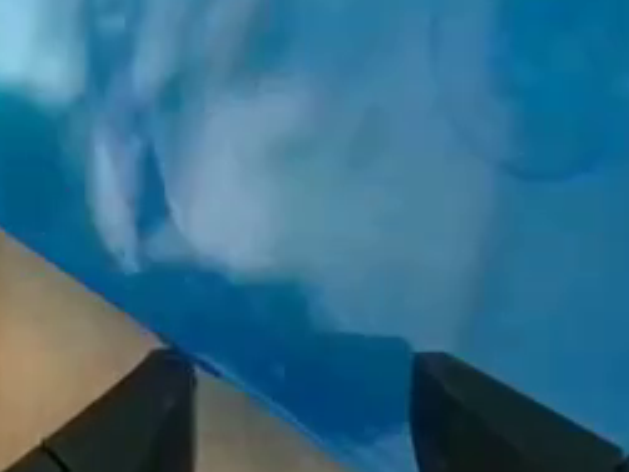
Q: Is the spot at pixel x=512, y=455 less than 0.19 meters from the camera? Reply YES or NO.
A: YES
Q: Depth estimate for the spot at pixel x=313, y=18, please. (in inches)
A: 5.1 inches
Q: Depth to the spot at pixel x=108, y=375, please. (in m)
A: 0.116 meters
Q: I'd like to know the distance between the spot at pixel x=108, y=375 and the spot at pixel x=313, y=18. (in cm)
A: 6.4 centimeters
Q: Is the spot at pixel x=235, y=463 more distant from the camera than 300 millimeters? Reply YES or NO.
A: NO
